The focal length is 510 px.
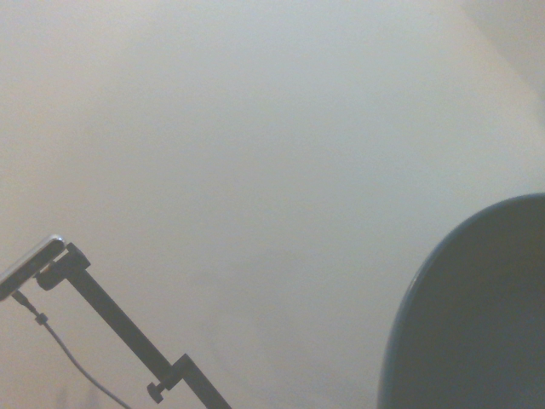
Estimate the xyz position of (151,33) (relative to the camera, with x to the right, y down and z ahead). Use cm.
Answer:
(-21.8, -32.5, 95.3)

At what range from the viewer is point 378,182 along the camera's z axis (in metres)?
0.954

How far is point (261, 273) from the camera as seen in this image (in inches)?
35.62

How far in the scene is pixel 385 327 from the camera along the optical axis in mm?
911

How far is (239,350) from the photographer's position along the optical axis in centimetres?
88.0

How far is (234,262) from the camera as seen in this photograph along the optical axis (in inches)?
35.55

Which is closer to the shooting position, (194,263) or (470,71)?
(194,263)

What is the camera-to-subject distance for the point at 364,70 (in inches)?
38.78

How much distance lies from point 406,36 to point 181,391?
771 mm

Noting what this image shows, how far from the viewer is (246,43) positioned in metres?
0.968

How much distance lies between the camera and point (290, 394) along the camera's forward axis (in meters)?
0.877

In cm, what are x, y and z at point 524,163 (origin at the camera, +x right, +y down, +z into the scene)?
(48.5, -9.1, 99.0)

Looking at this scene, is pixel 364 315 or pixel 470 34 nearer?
pixel 364 315

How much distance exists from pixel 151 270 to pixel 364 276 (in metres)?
0.376

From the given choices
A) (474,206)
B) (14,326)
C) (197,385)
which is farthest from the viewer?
(474,206)

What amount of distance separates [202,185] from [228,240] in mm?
110

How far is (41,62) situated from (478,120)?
81.3 centimetres
